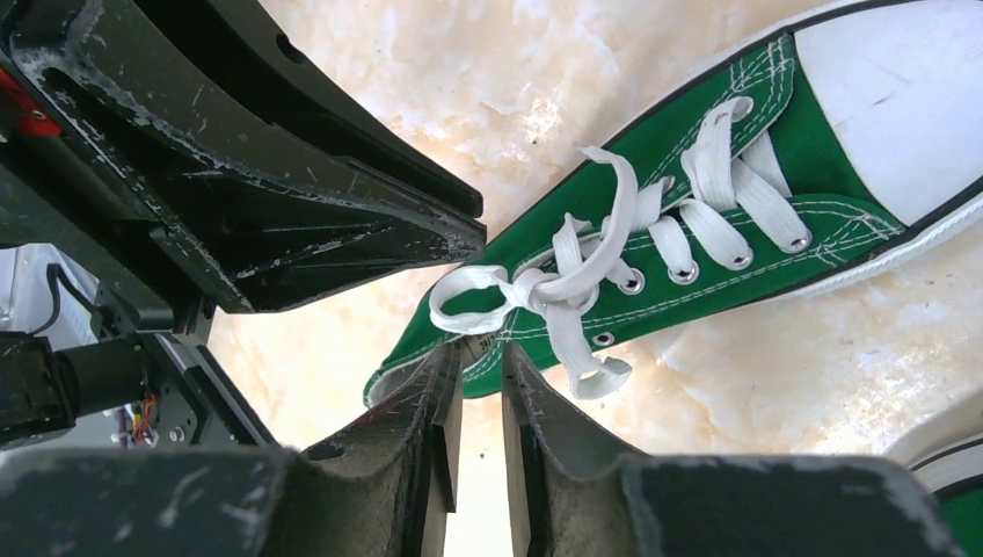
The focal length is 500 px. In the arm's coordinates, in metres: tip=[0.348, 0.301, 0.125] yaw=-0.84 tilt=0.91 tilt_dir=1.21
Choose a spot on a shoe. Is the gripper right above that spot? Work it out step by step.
Shoe: at (789, 176)
Where the gripper would land: (542, 327)
Offset right in the image: about 0.078 m
Offset up in the image: about 0.052 m
Image right, in the arm's axes = (cos(yaw), sin(yaw)) = (cos(-0.84), sin(-0.84)) = (0.667, -0.745)
Image up, in the arm's axes = (-sin(yaw), cos(yaw)) = (0.745, 0.667)
Move = offset right * image right + offset up * image up = 0.078 * (0.667, -0.745) + 0.052 * (0.745, 0.667) = (0.091, -0.023) m
Goal = tip + move = (0.348, 0.301) + (0.091, -0.023) = (0.439, 0.278) m
Distance to move = sqrt(0.091^2 + (-0.023)^2) = 0.094 m
Lined up (within 0.02 m)? 0.094 >= 0.02, so no
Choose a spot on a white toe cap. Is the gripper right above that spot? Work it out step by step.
White toe cap: at (892, 58)
Where the gripper would land: (542, 327)
Offset right in the image: about 0.102 m
Offset up in the image: about 0.086 m
Image right, in the arm's axes = (cos(yaw), sin(yaw)) = (cos(-0.84), sin(-0.84)) = (0.667, -0.745)
Image up, in the arm's axes = (-sin(yaw), cos(yaw)) = (0.745, 0.667)
Move = offset right * image right + offset up * image up = 0.102 * (0.667, -0.745) + 0.086 * (0.745, 0.667) = (0.132, -0.019) m
Goal = tip + move = (0.348, 0.301) + (0.132, -0.019) = (0.480, 0.282) m
Distance to move = sqrt(0.132^2 + (-0.019)^2) = 0.133 m
Lined up (within 0.02 m)? 0.133 >= 0.02, so no
